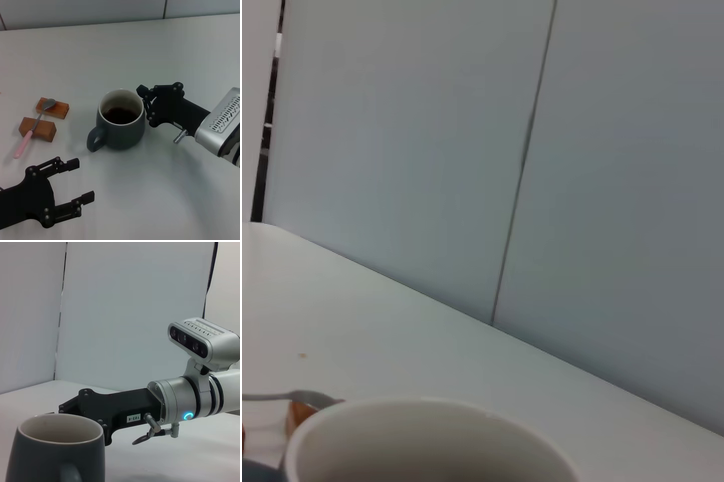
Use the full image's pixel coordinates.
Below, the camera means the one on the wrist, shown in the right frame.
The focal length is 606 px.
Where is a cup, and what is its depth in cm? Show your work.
Location: (426, 442)
Edge pixels: (290, 440), (545, 440)
Size in the image = 545 - 290 = 255 px
Real size ≈ 7.3 cm
Depth = focal length * real size / size in the image = 606 * 7.3 / 255 = 17.3 cm
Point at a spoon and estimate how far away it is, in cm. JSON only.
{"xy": [259, 397], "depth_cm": 35.7}
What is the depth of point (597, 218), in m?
0.51
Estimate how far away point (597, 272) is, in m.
0.52
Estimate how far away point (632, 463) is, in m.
0.38
